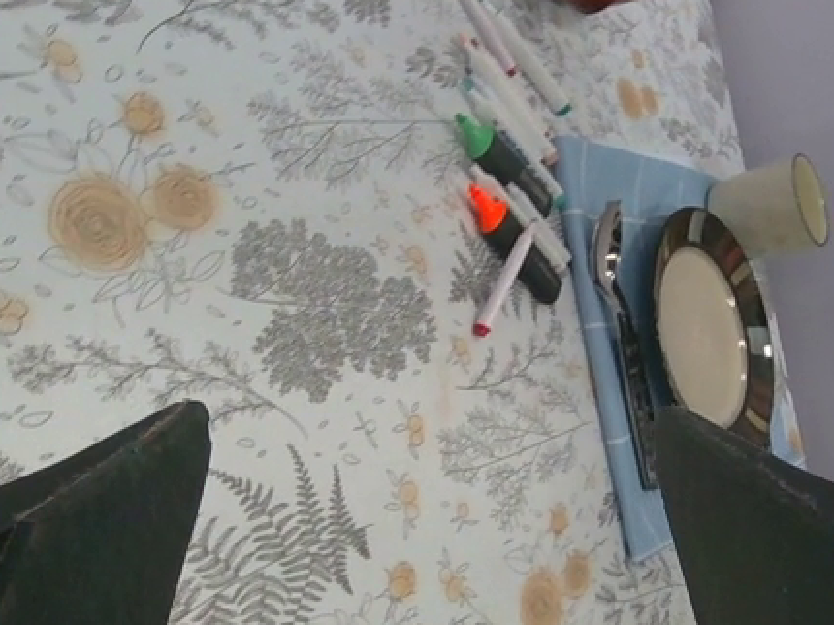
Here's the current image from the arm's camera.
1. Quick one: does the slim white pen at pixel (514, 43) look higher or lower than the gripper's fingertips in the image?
The slim white pen at pixel (514, 43) is higher in the image.
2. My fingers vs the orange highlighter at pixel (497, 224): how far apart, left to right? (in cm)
About 3.7cm to the right.
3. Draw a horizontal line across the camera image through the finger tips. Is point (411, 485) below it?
Yes.
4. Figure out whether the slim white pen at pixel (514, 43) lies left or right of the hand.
That's right.
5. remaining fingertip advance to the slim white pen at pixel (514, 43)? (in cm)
Looks like 40.9cm.
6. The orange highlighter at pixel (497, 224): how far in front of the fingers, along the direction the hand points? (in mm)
Close to 268mm.
